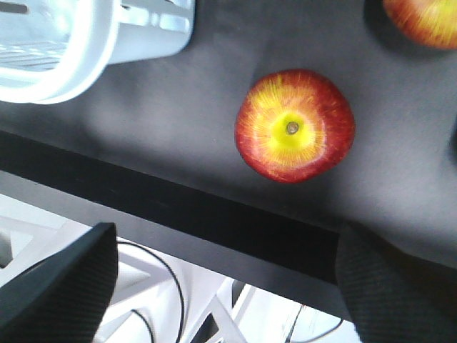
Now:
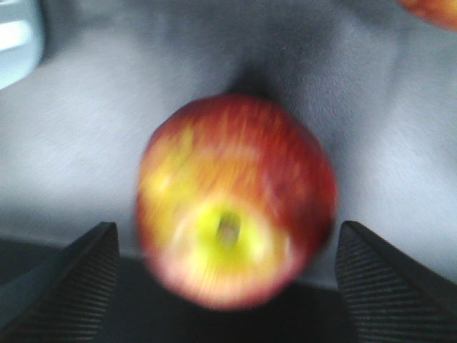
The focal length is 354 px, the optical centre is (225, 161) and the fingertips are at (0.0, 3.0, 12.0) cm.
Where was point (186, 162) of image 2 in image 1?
[275, 90]
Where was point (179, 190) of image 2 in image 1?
[270, 102]
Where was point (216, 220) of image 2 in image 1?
[286, 122]
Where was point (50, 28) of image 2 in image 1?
[195, 28]
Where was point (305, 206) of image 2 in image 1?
[336, 122]
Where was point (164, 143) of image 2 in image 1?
[264, 82]
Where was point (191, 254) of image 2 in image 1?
[270, 138]
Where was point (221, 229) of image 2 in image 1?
[288, 127]
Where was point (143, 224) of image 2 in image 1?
[246, 120]
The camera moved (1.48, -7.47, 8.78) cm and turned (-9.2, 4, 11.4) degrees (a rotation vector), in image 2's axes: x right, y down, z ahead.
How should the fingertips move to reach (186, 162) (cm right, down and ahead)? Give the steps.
In image 1: (275, 90)
Lens distortion: small
With the camera's turn undone = (275, 90) rotated by (9.2, -4, -11.4) degrees = (231, 23)
Shift in y = 23 - 162 = -139 px
Pixels from centre = 23 - 161 = -138 px
Depth = (focal length * move down - pixels from centre * move ahead) / shift = (354 * (-7.47) - (-138) * 8.78) / (-139) = (-2644.38 - (-1211.64)) / (-139) = -1432.74 / (-139) = 10.3 cm
Right of the camera = (x - centre x) * depth / focal length = (186 - 225) * 10.3 / 354 = -1.1 cm
Down from the camera = (y - centre y) * depth / focal length = (162 - 161) * 10.3 / 354 = 0.0 cm
Offset = (right, down, depth) - fingertips = (-1.1, 0.0, 10.3) - (0.0, 3.0, 12.0) = (-1.1, -3.0, -1.7) cm
Between the fingers? no
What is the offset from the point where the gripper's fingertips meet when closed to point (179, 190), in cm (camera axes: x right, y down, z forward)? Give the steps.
In image 1: (270, 102)
Lens distortion: small
With the camera's turn undone = (270, 102) rotated by (9.2, -4, -11.4) degrees = (228, 37)
Shift in y = 37 - 190 = -153 px
Pixels from centre = 37 - 161 = -124 px
Depth = (focal length * move down - pixels from centre * move ahead) / shift = (354 * (-7.47) - (-124) * 8.78) / (-153) = (-2644.38 - (-1088.72)) / (-153) = -1555.66 / (-153) = 10.2 cm
Right of the camera = (x - centre x) * depth / focal length = (179 - 225) * 10.2 / 354 = -1.3 cm
Down from the camera = (y - centre y) * depth / focal length = (190 - 161) * 10.2 / 354 = 0.8 cm
Offset = (right, down, depth) - fingertips = (-1.3, 0.8, 10.2) - (0.0, 3.0, 12.0) = (-1.3, -2.2, -1.8) cm
Between the fingers? no
